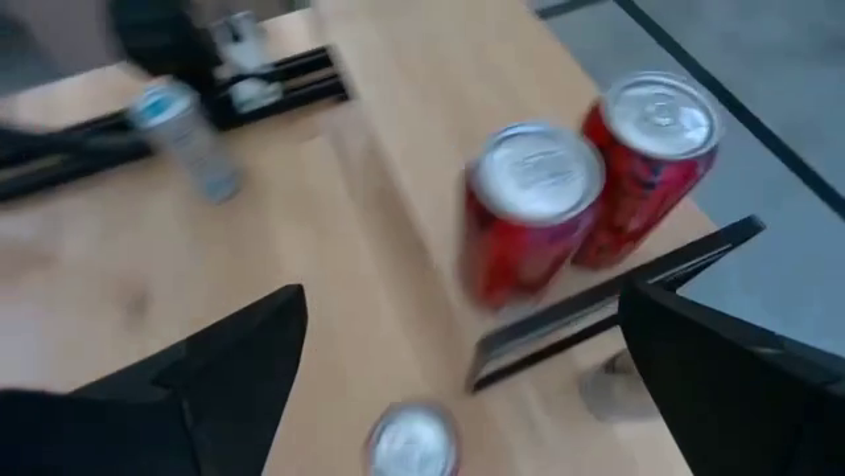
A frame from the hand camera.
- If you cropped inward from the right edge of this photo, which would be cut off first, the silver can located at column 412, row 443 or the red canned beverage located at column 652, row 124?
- The red canned beverage.
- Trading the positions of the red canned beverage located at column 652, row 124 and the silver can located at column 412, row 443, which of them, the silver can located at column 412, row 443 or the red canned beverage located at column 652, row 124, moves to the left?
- The red canned beverage.
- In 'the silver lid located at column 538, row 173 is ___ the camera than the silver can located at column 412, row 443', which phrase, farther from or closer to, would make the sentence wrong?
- Farther from.
